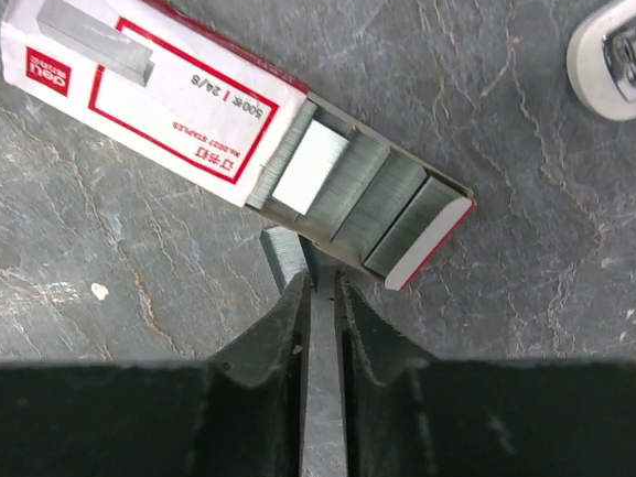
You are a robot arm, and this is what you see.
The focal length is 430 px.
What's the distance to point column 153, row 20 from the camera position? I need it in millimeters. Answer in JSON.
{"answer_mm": 100}
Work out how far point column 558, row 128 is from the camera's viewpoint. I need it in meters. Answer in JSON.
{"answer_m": 0.123}
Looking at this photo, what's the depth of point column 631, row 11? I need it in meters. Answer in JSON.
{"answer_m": 0.101}
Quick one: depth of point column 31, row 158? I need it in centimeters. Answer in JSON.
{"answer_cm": 13.7}
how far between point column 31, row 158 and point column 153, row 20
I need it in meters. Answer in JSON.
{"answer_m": 0.069}
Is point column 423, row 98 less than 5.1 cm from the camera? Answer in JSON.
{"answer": false}
